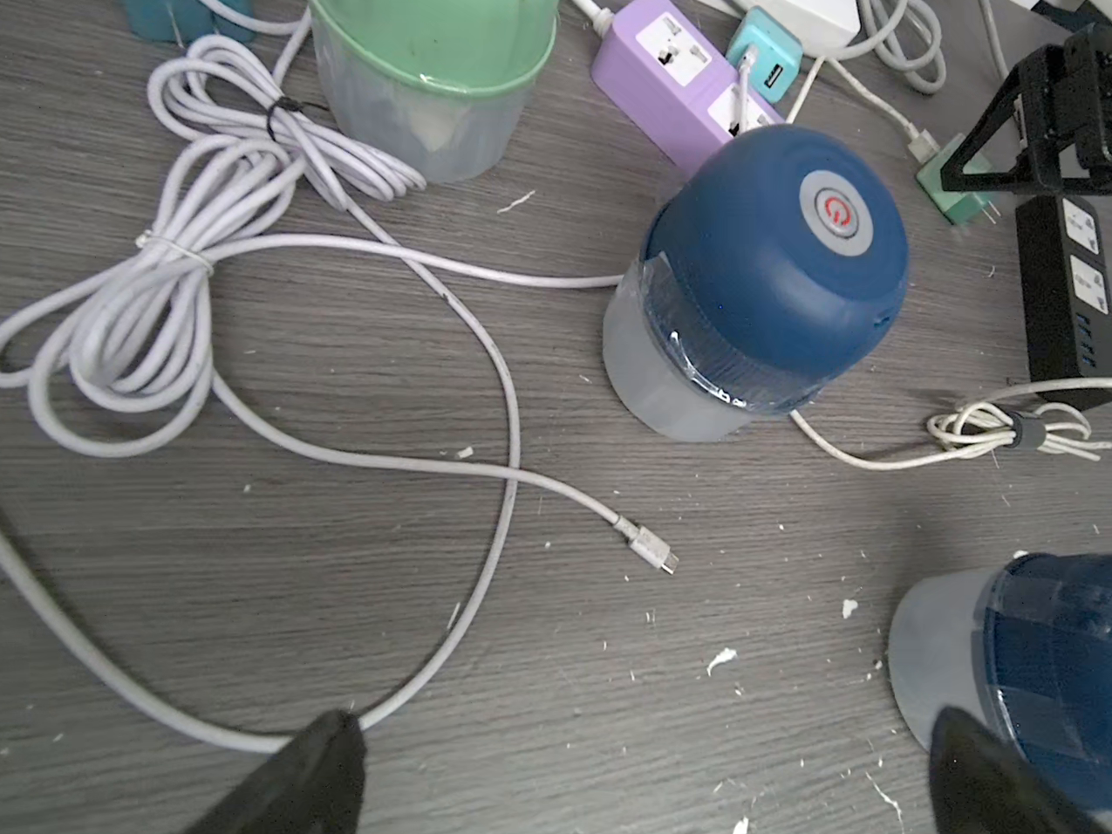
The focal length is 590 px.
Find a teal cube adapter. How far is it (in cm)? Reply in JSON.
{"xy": [764, 32], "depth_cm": 33.1}
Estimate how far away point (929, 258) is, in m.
0.395
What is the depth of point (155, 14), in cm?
22.1
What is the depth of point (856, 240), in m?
0.186
